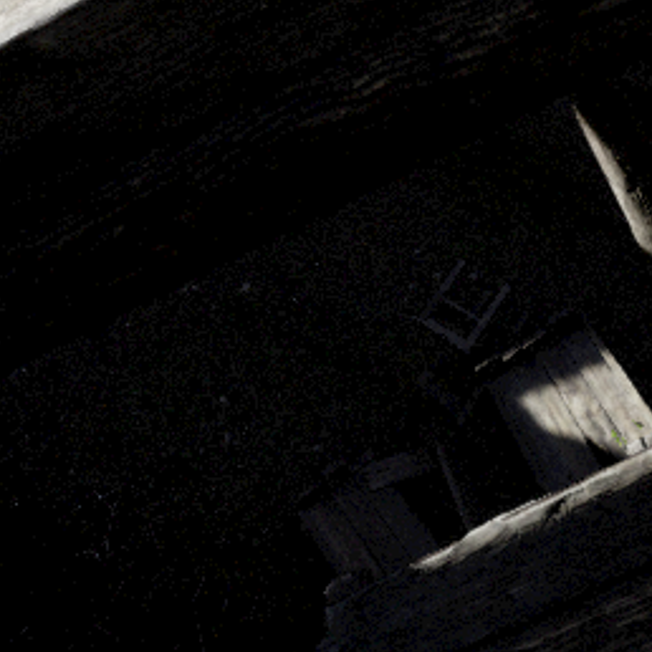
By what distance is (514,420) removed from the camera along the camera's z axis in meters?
6.31

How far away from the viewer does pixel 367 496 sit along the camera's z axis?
6.75m

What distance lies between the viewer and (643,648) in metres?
3.41

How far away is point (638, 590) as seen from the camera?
3477mm

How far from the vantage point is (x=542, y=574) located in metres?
3.68
